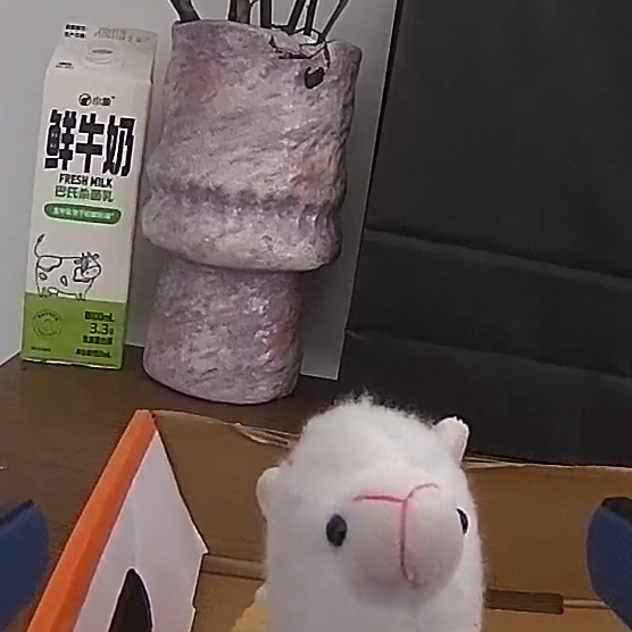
the milk carton @ [96, 91] max extent: 23 centimeters.
the black paper bag distance to camera: 50 centimeters.
